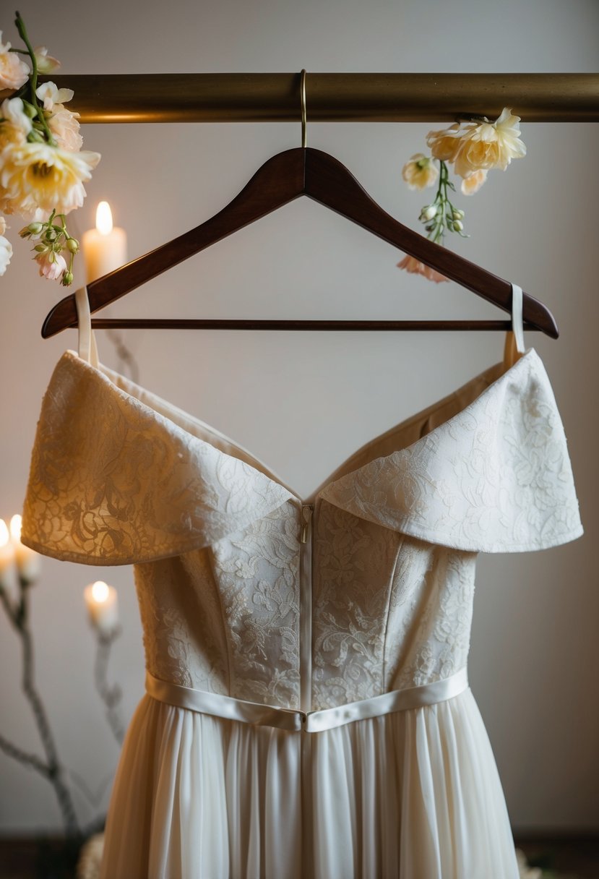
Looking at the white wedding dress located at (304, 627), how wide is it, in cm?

Roughly 38.6 cm.

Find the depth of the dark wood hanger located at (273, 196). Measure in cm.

Roughly 83.0 cm.

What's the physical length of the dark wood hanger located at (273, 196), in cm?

Roughly 41.8 cm.

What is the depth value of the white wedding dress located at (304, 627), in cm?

Roughly 84.6 cm.

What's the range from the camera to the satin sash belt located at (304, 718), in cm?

Roughly 84.2 cm.

